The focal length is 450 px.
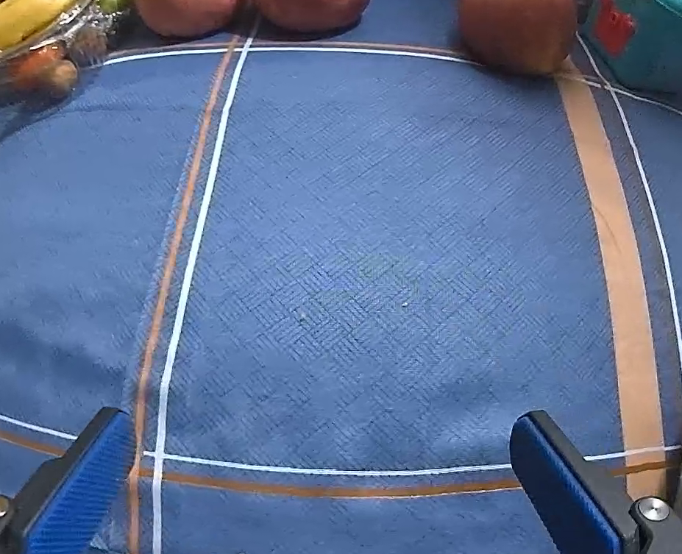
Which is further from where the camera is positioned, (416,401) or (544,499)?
(416,401)

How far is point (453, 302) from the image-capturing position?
0.182 metres

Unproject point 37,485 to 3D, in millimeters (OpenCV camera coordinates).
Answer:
(-59, 42, 67)

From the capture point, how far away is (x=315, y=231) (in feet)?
0.635

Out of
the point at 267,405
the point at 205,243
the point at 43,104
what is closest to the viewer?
the point at 267,405

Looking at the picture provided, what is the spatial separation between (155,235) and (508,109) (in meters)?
0.196

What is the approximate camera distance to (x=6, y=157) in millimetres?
209

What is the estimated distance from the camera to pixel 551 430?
9.4 centimetres

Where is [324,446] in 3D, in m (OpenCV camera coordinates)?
(-0.006, 0.062, 0.157)

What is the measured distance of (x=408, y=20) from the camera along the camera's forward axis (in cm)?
26.1

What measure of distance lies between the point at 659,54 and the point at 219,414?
1.095 ft

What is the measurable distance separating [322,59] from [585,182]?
16.2cm

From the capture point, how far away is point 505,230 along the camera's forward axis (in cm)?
19.7

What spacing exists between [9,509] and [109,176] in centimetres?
18.2

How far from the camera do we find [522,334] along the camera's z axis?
17.7 centimetres

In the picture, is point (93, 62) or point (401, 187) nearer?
point (401, 187)

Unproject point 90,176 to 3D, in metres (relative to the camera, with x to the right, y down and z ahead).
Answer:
(-0.129, -0.053, 0.204)

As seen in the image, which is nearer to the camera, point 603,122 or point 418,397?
point 418,397

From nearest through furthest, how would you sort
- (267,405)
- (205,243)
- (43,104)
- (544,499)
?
1. (544,499)
2. (267,405)
3. (205,243)
4. (43,104)

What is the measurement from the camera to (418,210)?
200 millimetres

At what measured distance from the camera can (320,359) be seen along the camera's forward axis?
6.74 inches

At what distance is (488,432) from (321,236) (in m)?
0.106

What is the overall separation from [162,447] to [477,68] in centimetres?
25.8
